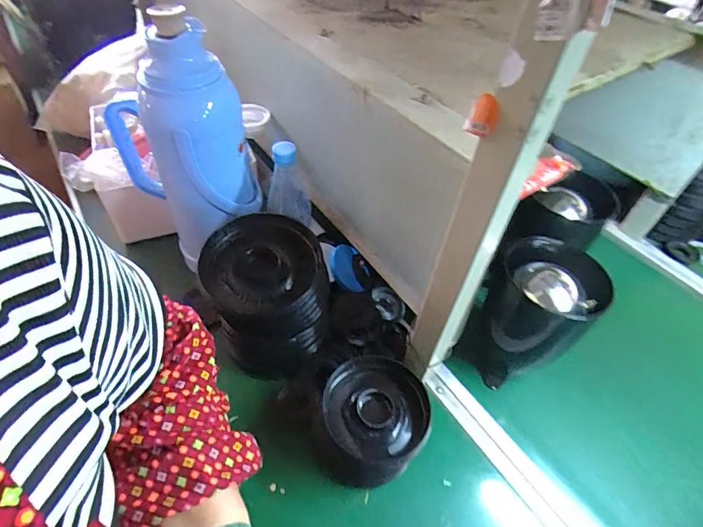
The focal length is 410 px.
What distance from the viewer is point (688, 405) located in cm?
59.2

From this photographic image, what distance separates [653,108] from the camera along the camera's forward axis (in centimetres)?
67.2

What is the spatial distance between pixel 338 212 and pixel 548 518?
0.518 metres

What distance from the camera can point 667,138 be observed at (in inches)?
28.11

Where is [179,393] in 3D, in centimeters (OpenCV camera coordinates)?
(-15.0, 11.3, 35.7)

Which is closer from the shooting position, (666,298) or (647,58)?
(647,58)

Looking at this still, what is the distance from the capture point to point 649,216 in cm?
80.8

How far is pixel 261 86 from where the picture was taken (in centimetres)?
77.2

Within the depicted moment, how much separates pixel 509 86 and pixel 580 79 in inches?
11.10

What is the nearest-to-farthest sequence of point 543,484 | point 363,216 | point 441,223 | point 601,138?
1. point 441,223
2. point 543,484
3. point 363,216
4. point 601,138

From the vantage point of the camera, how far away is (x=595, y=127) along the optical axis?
28.65 inches

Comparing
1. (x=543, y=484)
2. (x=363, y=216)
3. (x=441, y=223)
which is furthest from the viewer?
(x=363, y=216)

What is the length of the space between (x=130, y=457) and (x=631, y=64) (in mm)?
731

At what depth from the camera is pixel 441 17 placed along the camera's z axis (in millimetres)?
663

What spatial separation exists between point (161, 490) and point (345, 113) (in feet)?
1.634

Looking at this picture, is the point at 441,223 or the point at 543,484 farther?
the point at 543,484

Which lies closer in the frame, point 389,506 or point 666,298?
point 389,506

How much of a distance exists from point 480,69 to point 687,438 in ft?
1.889

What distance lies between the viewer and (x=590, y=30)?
0.249 metres

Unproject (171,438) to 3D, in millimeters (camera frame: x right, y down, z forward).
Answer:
(-148, 143, 336)

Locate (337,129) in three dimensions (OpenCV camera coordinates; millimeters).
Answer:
(-22, -213, 650)

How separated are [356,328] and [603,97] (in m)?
0.550

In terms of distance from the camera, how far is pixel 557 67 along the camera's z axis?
261 millimetres
